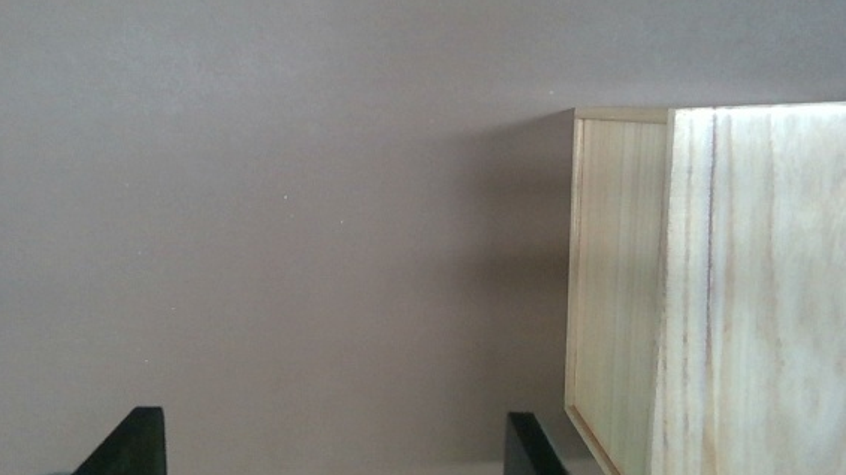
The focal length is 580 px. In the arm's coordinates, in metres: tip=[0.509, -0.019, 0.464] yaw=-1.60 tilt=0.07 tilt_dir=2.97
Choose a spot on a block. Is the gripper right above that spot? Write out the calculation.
Block: at (707, 306)
Where the gripper would land: (367, 216)
Offset right in the image ≈ 0.256 m
Offset up in the image ≈ -0.043 m
Image right, in the arm's axes = (cos(yaw), sin(yaw)) = (cos(-1.60), sin(-1.60)) = (-0.029, -1.000)
Image up, in the arm's axes = (-sin(yaw), cos(yaw)) = (1.000, -0.029)
Move = offset right * image right + offset up * image up = 0.256 * (-0.029, -1.000) + (-0.043) * (1.000, -0.029) = (-0.050, -0.255) m
Target = tip + move = (0.509, -0.019) + (-0.050, -0.255) = (0.459, -0.274) m
Length of the move = sqrt((-0.050)^2 + (-0.255)^2) = 0.260 m
Lined up (within 0.02 m)? 0.260 >= 0.02, so no
